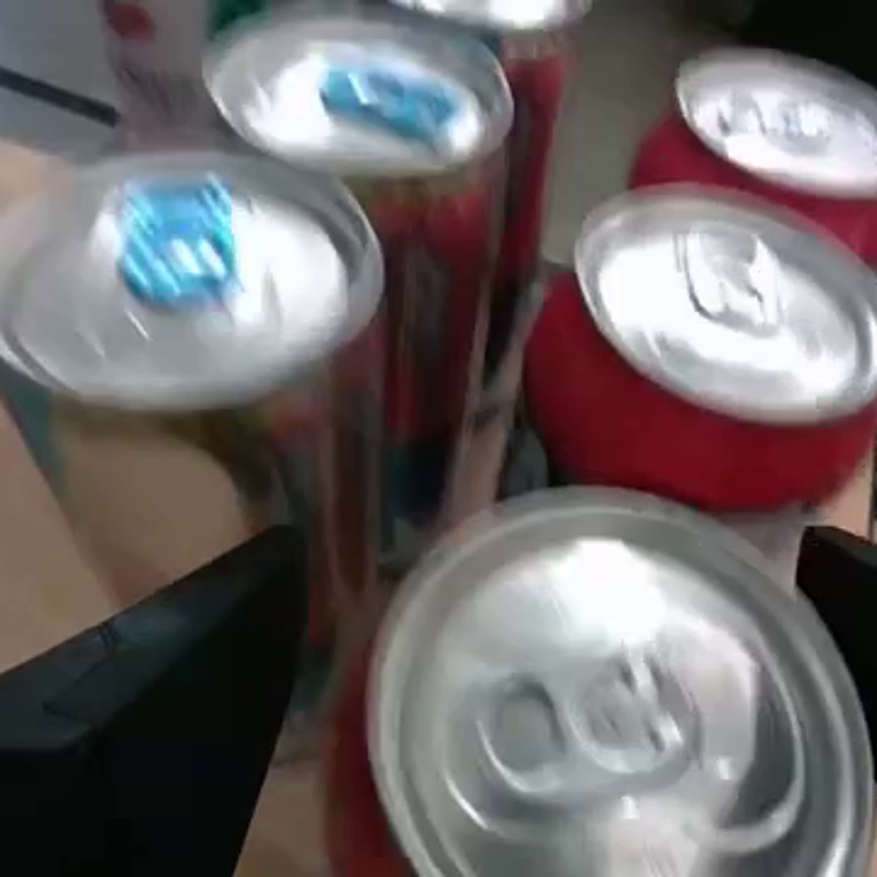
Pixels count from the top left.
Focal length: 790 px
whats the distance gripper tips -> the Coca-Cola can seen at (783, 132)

Around 11.0cm, I'd say.

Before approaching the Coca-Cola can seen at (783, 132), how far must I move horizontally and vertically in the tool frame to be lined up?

The gripper should go 4.9cm right and 5.6cm up.

